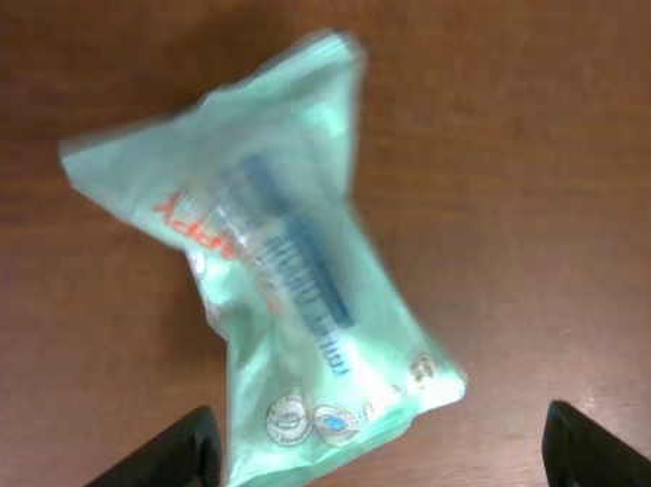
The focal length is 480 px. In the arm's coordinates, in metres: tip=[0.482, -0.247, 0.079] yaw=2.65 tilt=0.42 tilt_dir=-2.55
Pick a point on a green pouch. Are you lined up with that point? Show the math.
Green pouch: at (224, 175)
Where the gripper would land: (356, 378)
Gap right in the picture: about -0.033 m
Gap up in the picture: about 0.054 m
Picture right, in the arm's axes = (cos(yaw), sin(yaw)) = (cos(2.65), sin(2.65)) = (-0.882, 0.472)
Picture up, in the arm's axes = (-sin(yaw), cos(yaw)) = (-0.472, -0.882)
Move = gap right * picture right + gap up * picture up = -0.033 * (-0.882, 0.472) + 0.054 * (-0.472, -0.882) = (0.004, -0.063) m
New position = tip + move = (0.482, -0.247) + (0.004, -0.063) = (0.486, -0.310) m
Distance to move = sqrt(0.004^2 + (-0.063)^2) = 0.063 m
Lined up (within 0.02 m)? 0.063 >= 0.02, so no
